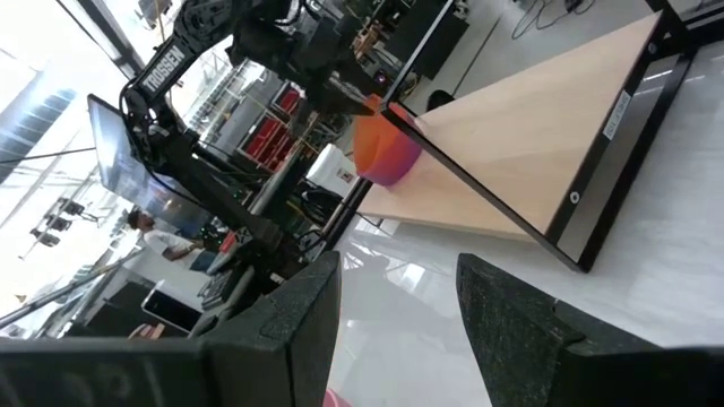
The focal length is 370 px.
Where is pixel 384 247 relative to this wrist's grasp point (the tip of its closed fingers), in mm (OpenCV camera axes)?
(17, 46, 468)

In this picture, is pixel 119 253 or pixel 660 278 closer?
pixel 660 278

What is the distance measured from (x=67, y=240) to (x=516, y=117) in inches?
163.35

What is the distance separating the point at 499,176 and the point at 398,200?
7.50 inches

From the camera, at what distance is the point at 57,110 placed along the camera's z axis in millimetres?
3032

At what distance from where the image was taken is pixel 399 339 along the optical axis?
1.308 feet

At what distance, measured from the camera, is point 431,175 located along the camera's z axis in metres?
0.46

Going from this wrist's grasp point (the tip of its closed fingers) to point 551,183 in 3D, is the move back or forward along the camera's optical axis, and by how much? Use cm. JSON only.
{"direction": "forward", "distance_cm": 15.7}

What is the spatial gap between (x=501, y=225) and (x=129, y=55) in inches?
144.26

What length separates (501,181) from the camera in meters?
0.32

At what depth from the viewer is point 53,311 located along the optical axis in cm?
321.0

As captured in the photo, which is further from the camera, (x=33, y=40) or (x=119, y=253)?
(x=119, y=253)

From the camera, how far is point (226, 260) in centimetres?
118.9

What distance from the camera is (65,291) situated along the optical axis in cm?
326.2

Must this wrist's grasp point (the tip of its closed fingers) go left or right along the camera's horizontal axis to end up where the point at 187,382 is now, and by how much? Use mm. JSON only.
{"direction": "left", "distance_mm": 28}

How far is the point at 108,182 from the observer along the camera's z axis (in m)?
1.45

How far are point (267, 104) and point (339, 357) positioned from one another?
4.04 m

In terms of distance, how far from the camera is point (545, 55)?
243.3 cm

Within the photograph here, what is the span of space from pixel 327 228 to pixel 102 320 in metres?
3.16

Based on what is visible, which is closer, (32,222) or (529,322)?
(529,322)

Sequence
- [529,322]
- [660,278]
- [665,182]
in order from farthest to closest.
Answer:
[665,182]
[660,278]
[529,322]

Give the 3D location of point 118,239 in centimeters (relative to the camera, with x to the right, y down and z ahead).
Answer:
(-240.6, 32.0, 352.2)

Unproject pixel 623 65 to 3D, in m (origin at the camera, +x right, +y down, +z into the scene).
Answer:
(0.196, -0.108, 0.277)

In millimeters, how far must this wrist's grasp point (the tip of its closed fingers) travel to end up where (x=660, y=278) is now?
199

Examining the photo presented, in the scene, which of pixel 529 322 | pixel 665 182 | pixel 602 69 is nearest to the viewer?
pixel 529 322

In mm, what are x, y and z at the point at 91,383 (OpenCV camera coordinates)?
(-27, 17, 35)

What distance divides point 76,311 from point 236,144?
7.122 ft
